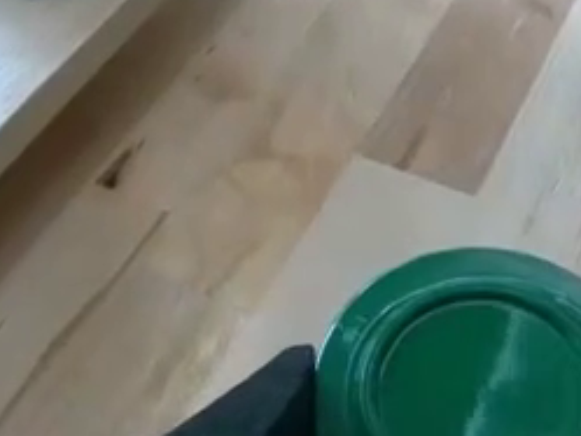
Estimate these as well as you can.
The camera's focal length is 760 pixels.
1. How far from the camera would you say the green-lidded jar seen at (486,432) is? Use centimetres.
8.9 centimetres
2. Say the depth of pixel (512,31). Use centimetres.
28.5 centimetres
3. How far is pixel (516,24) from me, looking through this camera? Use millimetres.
286 millimetres
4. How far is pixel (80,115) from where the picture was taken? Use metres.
0.284 metres
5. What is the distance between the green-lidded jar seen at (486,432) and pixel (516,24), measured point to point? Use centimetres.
23.1 centimetres
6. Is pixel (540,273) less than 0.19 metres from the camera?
yes
